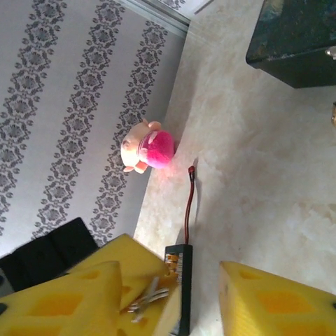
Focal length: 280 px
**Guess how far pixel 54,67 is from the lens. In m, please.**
0.673 m

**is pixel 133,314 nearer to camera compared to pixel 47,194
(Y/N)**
Y

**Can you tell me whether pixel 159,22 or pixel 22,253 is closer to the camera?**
pixel 22,253

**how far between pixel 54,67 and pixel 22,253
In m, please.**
0.626 m

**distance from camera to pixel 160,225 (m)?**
0.608 m

